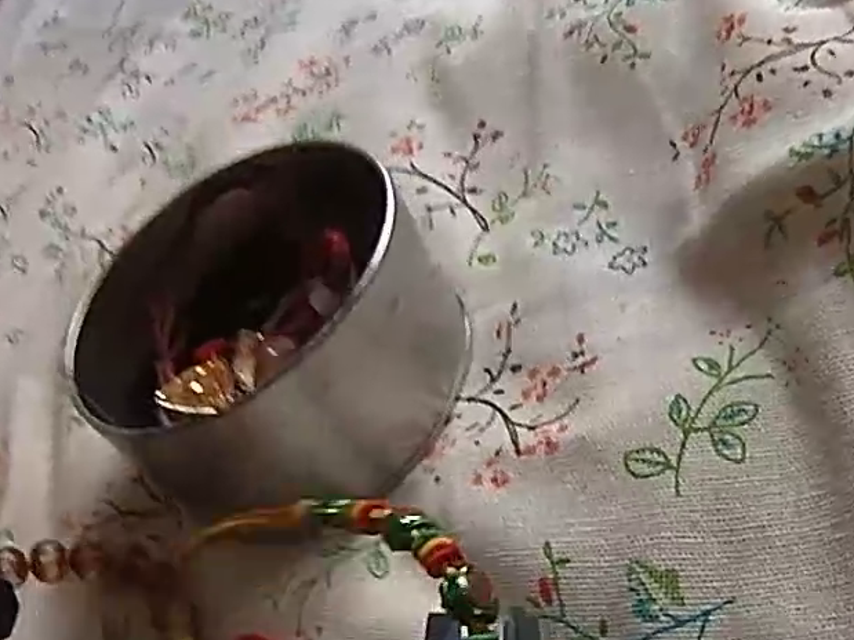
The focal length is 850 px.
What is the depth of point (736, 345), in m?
0.175
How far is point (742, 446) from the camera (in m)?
0.160
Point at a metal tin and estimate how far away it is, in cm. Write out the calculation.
Location: (358, 404)
Edge pixels: (148, 477), (409, 216)
Apparent size = √((409 - 148)² + (477 - 216)²) = 369 px
Physical size ≈ 8.7 cm
Depth = focal length · physical size / apparent size = 850 · 8.7 / 369 = 20.0 cm
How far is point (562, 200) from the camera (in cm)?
22.7
